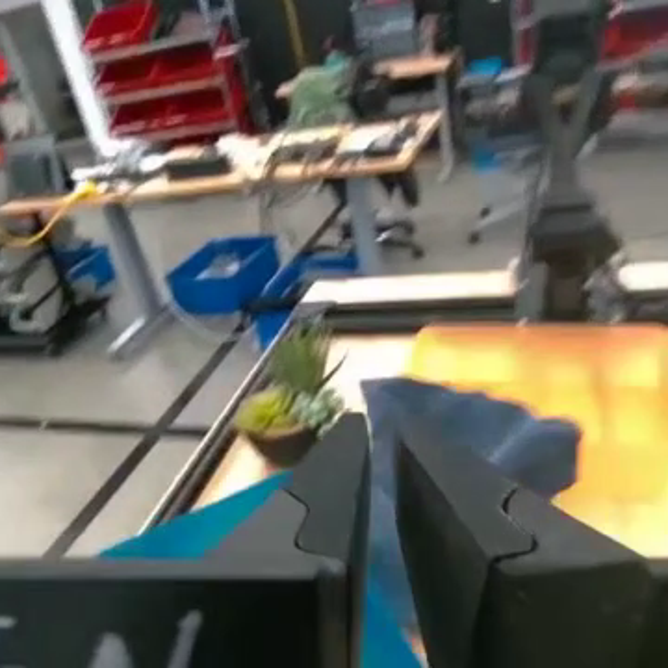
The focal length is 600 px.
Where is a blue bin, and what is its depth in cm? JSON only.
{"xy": [205, 294], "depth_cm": 308.6}
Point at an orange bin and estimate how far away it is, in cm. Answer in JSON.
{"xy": [589, 373], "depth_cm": 65.4}
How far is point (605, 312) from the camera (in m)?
0.721
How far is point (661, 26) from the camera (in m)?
3.530
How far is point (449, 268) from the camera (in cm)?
308.1
